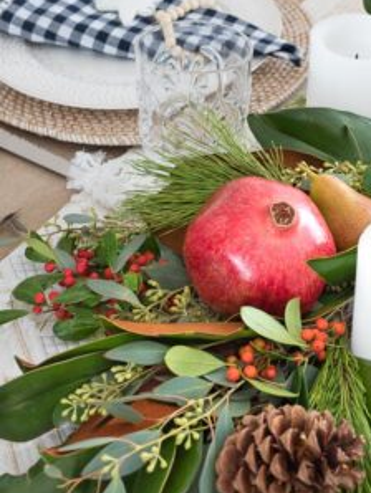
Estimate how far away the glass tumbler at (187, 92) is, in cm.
94.0
